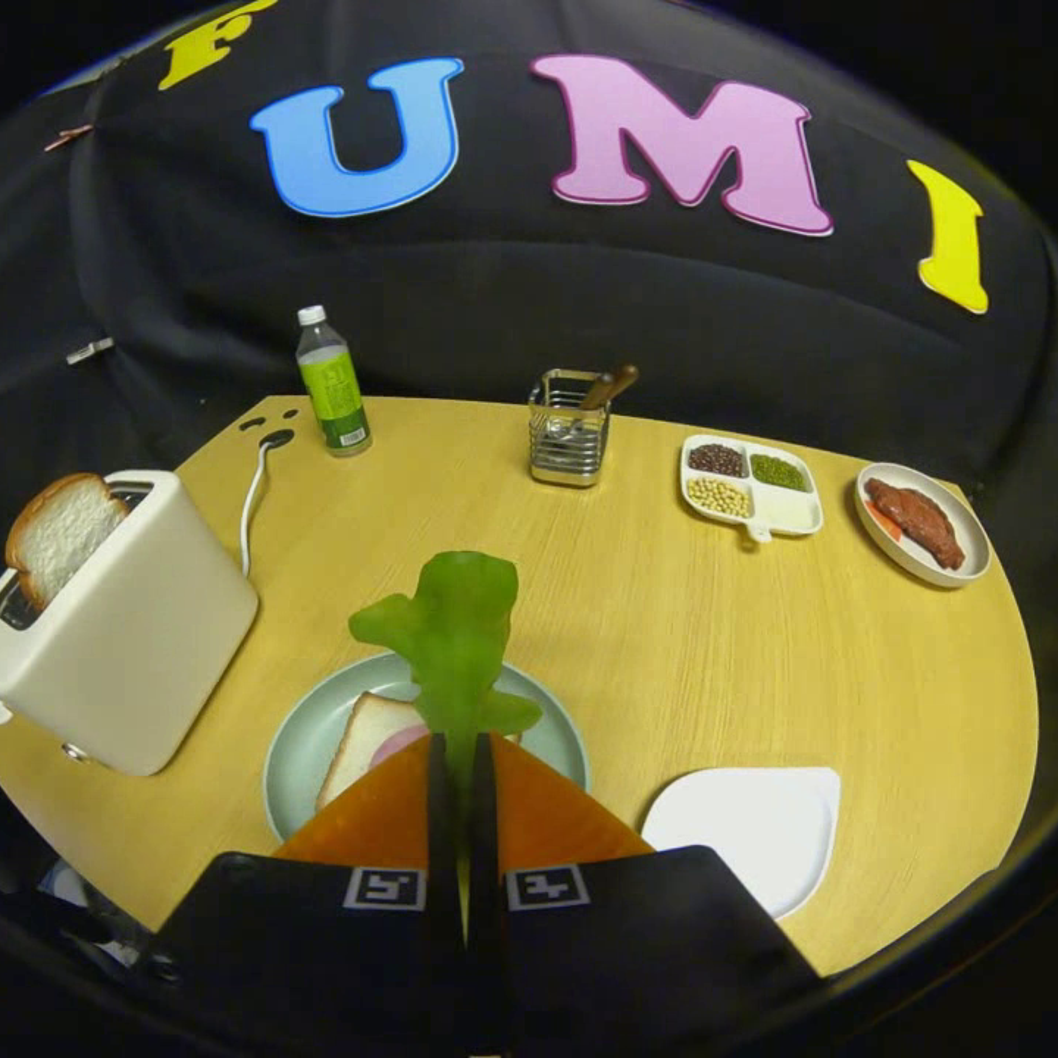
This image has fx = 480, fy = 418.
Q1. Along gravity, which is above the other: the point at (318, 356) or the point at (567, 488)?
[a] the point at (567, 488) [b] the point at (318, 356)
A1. b

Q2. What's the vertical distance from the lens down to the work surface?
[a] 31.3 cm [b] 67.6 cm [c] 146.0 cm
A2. a

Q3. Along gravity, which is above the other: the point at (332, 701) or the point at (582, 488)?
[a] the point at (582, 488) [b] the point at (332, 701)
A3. b

